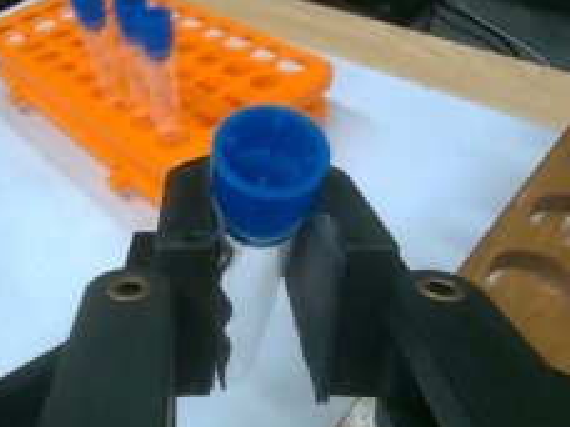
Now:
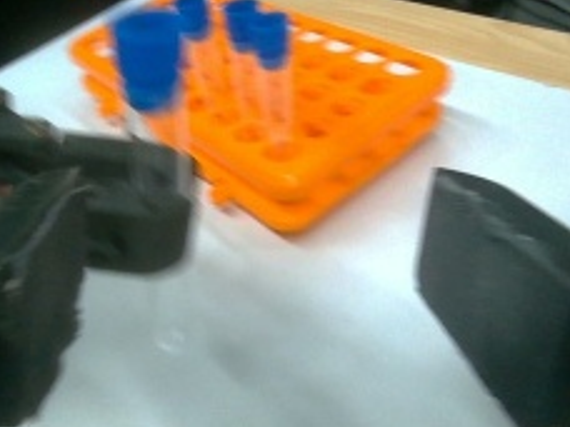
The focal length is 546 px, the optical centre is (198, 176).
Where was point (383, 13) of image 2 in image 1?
[292, 15]
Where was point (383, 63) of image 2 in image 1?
[276, 61]
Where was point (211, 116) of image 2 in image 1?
[111, 104]
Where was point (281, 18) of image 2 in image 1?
[165, 13]
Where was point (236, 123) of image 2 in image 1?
[133, 112]
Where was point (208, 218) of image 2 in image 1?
[107, 202]
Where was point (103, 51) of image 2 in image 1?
[14, 38]
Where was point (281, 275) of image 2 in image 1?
hidden
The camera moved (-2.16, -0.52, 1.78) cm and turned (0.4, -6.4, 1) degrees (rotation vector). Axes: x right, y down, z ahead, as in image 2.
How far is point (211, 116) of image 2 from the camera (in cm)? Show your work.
In image 1: (111, 104)
Lens distortion: small
With the camera's turn undone = (111, 104) rotated by (-0.4, 6.4, -1) degrees = (172, 110)
Disparity in x = 172 - 211 = -39 px
Pixels from centre = 172 - 198 = -26 px
Depth = (focal length * move right - pixels from centre * move ahead) / disparity = (546 * (-2.16) - (-26) * 1.78) / (-39) = (-1179.36 - (-46.28)) / (-39) = -1133.08 / (-39) = 29.1 cm
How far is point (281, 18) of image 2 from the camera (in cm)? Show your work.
In image 1: (165, 13)
Lens distortion: small
With the camera's turn undone = (165, 13) rotated by (-0.4, 6.4, -1) degrees = (223, 17)
Disparity in x = 223 - 281 = -58 px
Pixels from centre = 223 - 198 = 25 px
Depth = (focal length * move right - pixels from centre * move ahead) / disparity = (546 * (-2.16) - 25 * 1.78) / (-58) = (-1179.36 - 44.5) / (-58) = -1223.86 / (-58) = 21.1 cm
